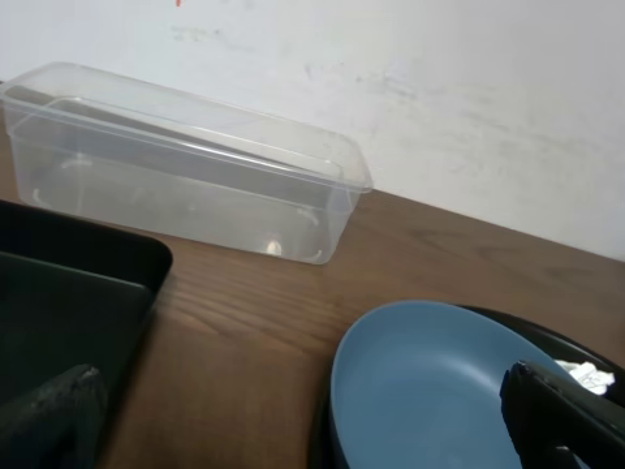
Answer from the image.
In the photo, the blue plate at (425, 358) is found to the right of the gripper.
The lateral offset of the round black tray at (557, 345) from the gripper fingertips is 239mm right.
The along-axis distance from the fingertips to the blue plate works out to 182mm.
